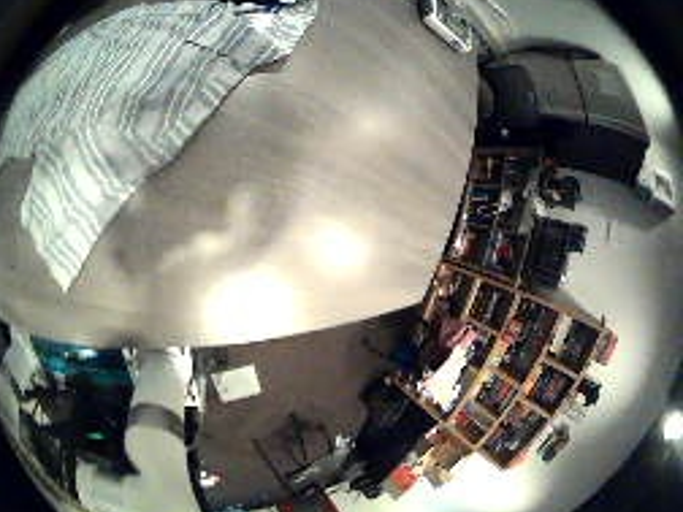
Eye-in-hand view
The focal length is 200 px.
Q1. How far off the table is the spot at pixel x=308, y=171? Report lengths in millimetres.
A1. 0 mm

